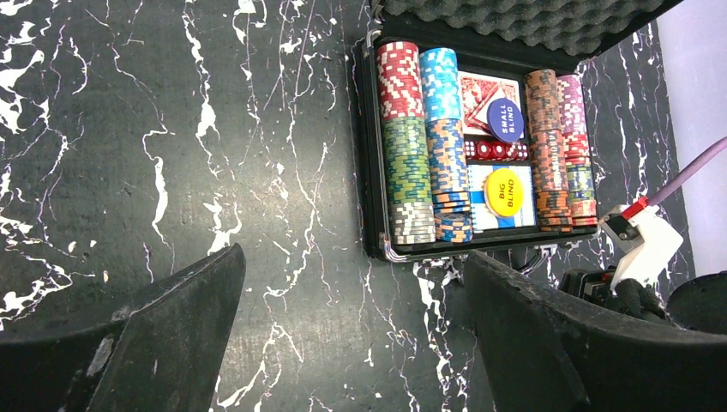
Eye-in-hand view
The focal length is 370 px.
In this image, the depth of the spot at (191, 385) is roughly 10 cm.
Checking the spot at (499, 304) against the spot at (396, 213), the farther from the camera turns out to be the spot at (396, 213).
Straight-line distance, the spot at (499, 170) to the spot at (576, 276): 12 cm.
